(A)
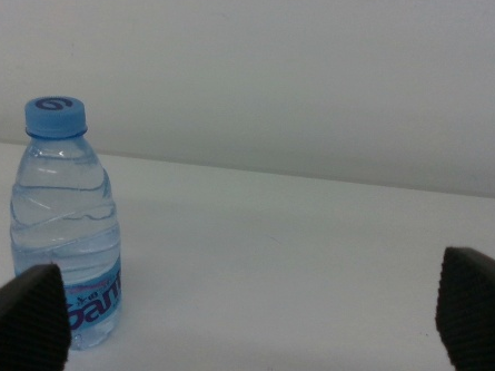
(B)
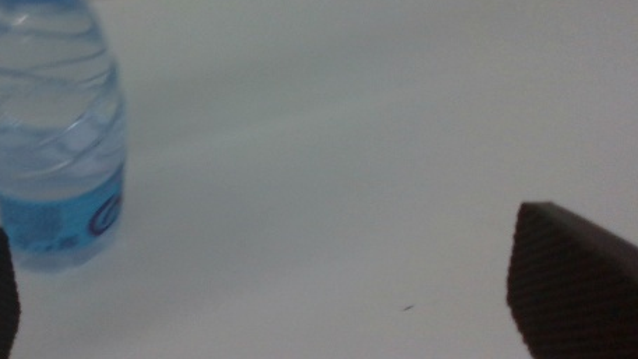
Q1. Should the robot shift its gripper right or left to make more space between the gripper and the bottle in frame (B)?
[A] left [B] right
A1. [B]

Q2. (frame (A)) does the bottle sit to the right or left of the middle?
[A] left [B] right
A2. [A]

